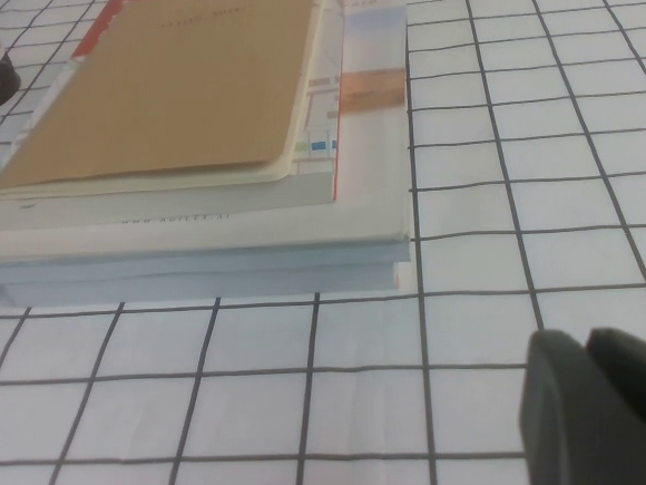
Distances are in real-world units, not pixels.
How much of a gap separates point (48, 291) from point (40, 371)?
0.149 ft

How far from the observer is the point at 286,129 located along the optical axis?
0.34 metres

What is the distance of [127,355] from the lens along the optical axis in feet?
1.06

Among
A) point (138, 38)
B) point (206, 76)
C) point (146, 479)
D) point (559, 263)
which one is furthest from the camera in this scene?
point (138, 38)

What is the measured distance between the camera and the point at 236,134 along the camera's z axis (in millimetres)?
351

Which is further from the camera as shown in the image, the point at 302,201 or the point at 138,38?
the point at 138,38

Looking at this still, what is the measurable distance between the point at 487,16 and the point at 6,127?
37.2cm

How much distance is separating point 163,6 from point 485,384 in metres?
0.39

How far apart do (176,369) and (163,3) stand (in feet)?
1.06

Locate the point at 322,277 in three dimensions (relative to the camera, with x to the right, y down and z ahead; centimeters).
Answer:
(0.0, 1.7, 32.6)

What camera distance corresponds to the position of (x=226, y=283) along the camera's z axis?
33.5 centimetres

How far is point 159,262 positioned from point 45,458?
0.324ft

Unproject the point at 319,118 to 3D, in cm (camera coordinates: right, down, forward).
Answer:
(-0.2, -6.7, 36.3)

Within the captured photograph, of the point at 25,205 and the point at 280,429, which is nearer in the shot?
the point at 280,429

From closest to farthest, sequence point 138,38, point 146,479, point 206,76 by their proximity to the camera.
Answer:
point 146,479
point 206,76
point 138,38

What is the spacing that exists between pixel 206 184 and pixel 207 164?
0.035 feet

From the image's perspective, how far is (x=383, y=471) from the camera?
0.26 m

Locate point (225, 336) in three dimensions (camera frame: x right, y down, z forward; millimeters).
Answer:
(-47, 45, 323)

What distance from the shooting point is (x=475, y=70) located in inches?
18.35

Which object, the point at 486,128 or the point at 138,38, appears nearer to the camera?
the point at 486,128

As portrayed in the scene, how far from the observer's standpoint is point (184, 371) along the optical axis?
1.018 feet

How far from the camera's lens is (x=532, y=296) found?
0.31 metres

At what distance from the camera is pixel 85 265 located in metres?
0.33
